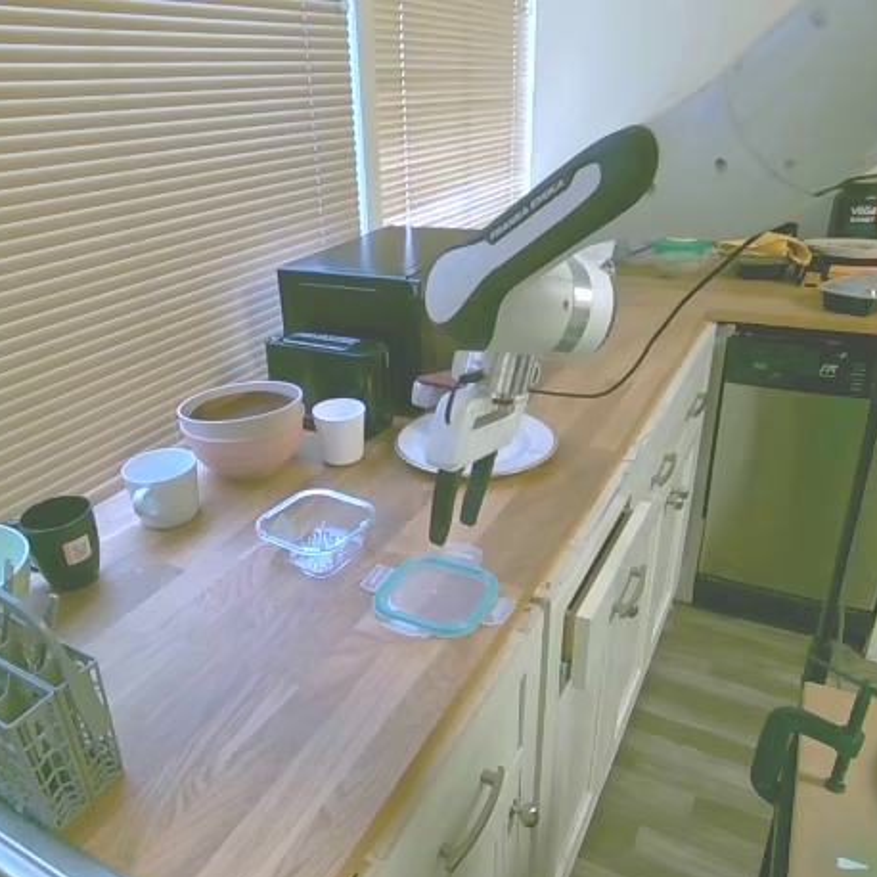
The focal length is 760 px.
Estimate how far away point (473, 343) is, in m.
0.667
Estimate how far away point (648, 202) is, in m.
0.513
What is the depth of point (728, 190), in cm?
48.8
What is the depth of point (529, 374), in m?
0.795
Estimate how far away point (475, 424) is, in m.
0.782
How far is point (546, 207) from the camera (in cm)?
56.6
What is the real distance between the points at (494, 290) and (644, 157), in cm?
15.2
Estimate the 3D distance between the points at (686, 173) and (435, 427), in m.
0.335
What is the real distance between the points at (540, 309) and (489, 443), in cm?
20.7
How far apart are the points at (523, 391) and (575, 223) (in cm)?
27.5
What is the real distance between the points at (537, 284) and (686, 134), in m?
0.185
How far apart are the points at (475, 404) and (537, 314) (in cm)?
12.6
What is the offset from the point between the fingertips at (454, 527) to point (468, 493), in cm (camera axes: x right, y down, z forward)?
1.9, -3.9, 2.8
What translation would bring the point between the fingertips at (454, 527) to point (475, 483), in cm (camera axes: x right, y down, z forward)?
2.7, -5.0, 2.1
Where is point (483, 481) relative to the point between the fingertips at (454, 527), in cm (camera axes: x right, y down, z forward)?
3.5, -5.3, 1.6
